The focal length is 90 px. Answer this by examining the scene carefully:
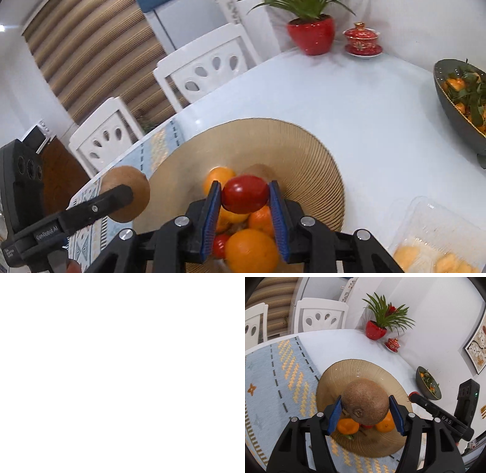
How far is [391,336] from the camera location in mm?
695

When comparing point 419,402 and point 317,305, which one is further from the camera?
point 317,305

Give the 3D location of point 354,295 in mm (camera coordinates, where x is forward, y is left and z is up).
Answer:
(538, 84, 615)

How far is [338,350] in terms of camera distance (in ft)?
1.288

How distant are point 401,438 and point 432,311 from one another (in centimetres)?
76.1

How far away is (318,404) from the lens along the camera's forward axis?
14.1 cm

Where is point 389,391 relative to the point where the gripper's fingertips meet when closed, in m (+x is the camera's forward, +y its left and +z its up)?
(0.180, -0.085, -0.025)

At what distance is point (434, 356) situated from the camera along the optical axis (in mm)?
532

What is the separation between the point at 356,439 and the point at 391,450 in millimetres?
84

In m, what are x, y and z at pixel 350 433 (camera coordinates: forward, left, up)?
(0.153, 0.028, -0.115)

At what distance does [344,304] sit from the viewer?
0.490 m

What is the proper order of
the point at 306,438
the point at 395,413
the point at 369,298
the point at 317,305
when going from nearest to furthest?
the point at 395,413
the point at 306,438
the point at 317,305
the point at 369,298

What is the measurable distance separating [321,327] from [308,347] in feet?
0.864

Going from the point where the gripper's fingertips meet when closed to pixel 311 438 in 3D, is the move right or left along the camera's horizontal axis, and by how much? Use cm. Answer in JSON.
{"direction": "left", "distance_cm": 3.6}

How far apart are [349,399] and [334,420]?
2.7 cm

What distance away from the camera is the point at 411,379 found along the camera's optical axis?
53.6 centimetres

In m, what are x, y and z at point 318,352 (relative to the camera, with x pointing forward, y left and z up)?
(0.326, 0.183, 0.085)

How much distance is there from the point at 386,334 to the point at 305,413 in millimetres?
753

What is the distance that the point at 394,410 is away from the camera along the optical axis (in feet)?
0.290

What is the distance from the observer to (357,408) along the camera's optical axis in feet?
0.300

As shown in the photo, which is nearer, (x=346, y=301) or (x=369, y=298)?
(x=369, y=298)

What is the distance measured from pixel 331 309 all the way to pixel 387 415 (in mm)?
629

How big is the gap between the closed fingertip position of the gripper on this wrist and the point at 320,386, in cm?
10.0

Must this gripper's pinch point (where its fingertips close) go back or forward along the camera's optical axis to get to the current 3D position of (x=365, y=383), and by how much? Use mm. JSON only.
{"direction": "back", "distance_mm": 30}

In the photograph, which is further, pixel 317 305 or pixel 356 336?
pixel 356 336

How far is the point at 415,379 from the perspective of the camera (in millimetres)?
563

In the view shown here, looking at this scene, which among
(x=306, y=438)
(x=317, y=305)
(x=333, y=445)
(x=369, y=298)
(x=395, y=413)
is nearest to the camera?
(x=395, y=413)
